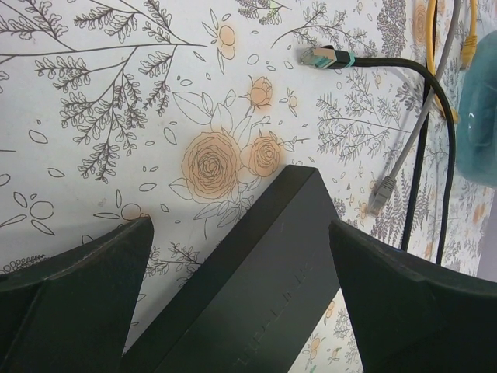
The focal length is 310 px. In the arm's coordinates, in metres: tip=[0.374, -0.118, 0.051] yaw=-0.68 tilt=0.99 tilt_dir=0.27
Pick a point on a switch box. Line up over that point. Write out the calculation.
Switch box: at (265, 287)
Where the gripper would land: (202, 215)
Offset right in the image ~ 0.024 m
Offset up in the image ~ -0.041 m
Image right, in the arm's axes = (cos(yaw), sin(yaw)) = (cos(-0.68), sin(-0.68)) = (0.778, -0.629)
Image up, in the arm's axes = (-sin(yaw), cos(yaw)) = (0.629, 0.778)
Move = offset right * image right + offset up * image up = 0.024 * (0.778, -0.629) + (-0.041) * (0.629, 0.778) = (-0.007, -0.047) m
Goal = tip + move = (0.374, -0.118) + (-0.007, -0.047) = (0.367, -0.165) m
Distance to move = sqrt((-0.007)**2 + (-0.047)**2) = 0.048 m
Lined up already (within 0.02 m)? 0.048 >= 0.02, so no
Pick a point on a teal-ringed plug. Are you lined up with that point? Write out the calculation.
Teal-ringed plug: at (318, 55)
Where the gripper would land: (202, 215)
Offset right in the image ~ 0.083 m
Offset up in the image ~ 0.099 m
Image right, in the arm's axes = (cos(yaw), sin(yaw)) = (cos(-0.68), sin(-0.68)) = (0.778, -0.629)
Image up, in the arm's axes = (-sin(yaw), cos(yaw)) = (0.629, 0.778)
Move = offset right * image right + offset up * image up = 0.083 * (0.778, -0.629) + 0.099 * (0.629, 0.778) = (0.127, 0.025) m
Goal = tip + move = (0.374, -0.118) + (0.127, 0.025) = (0.501, -0.093) m
Distance to move = sqrt(0.127**2 + 0.025**2) = 0.129 m
Lined up (within 0.02 m)? 0.129 >= 0.02, so no
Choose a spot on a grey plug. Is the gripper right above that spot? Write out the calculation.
Grey plug: at (380, 194)
Where the gripper would land: (202, 215)
Offset right in the image ~ 0.196 m
Offset up in the image ~ -0.006 m (as if seen from straight overhead; perspective puts the point's pixel above the landing spot)
Image right, in the arm's axes = (cos(yaw), sin(yaw)) = (cos(-0.68), sin(-0.68)) = (0.778, -0.629)
Image up, in the arm's axes = (-sin(yaw), cos(yaw)) = (0.629, 0.778)
Move = offset right * image right + offset up * image up = 0.196 * (0.778, -0.629) + (-0.006) * (0.629, 0.778) = (0.149, -0.128) m
Goal = tip + move = (0.374, -0.118) + (0.149, -0.128) = (0.523, -0.246) m
Distance to move = sqrt(0.149**2 + (-0.128)**2) = 0.196 m
Lined up (within 0.02 m)? 0.196 >= 0.02, so no
